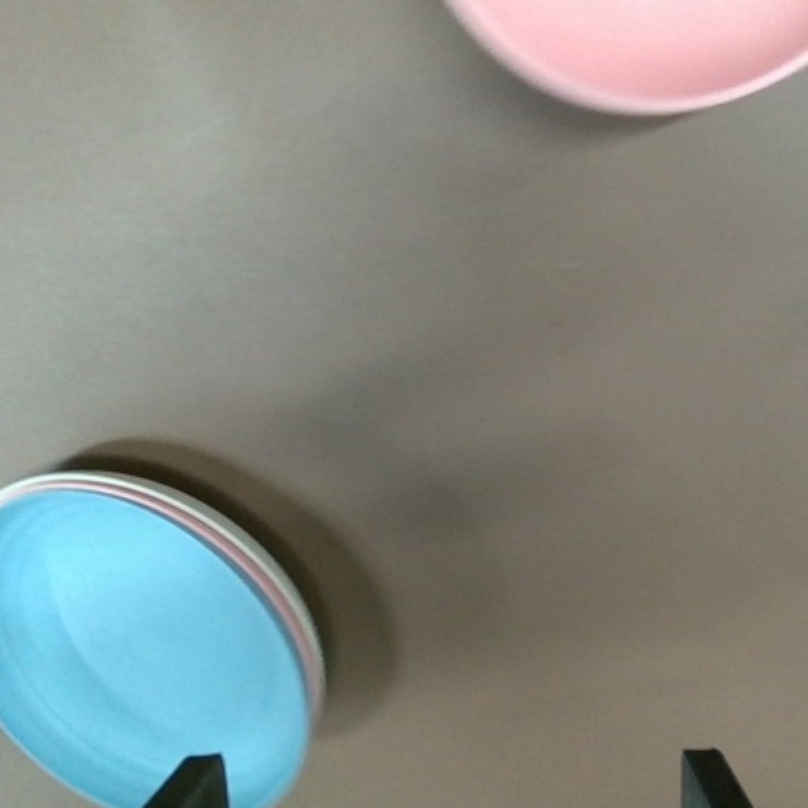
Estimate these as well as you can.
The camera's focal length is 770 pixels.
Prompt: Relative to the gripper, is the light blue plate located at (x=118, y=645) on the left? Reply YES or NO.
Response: YES

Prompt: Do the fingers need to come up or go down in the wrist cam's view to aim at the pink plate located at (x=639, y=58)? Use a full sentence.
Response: Per the wrist feed, pointing the jaws at the pink plate located at (x=639, y=58) needs a move up.

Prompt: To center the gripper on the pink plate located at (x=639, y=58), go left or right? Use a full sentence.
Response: The pink plate located at (x=639, y=58) lies to the gripper's right.

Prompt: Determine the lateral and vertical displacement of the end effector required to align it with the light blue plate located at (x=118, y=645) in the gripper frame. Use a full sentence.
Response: The sideways and vertical offset from the gripper's axis to the light blue plate located at (x=118, y=645) is 197 mm left and 57 mm down.

